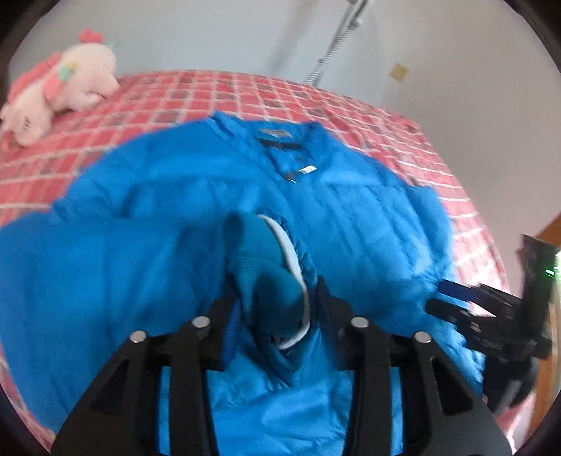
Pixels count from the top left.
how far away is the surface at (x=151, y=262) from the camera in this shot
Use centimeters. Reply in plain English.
From the lens, the surface at (x=151, y=262) is about 14.7 centimeters away.
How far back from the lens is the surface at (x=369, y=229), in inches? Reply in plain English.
From the viewpoint of this photo, the surface at (x=369, y=229) is 9.2 inches away.
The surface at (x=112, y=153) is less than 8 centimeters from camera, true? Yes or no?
no
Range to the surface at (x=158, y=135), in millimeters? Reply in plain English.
In this image, the depth of the surface at (x=158, y=135) is roughly 219 millimeters.
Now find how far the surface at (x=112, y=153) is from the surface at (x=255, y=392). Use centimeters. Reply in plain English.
Straight-line distance, the surface at (x=255, y=392) to the surface at (x=112, y=153): 28.2 centimeters.
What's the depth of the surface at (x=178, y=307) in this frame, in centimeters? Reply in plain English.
Measured from the camera, the surface at (x=178, y=307) is 13.6 centimeters away.
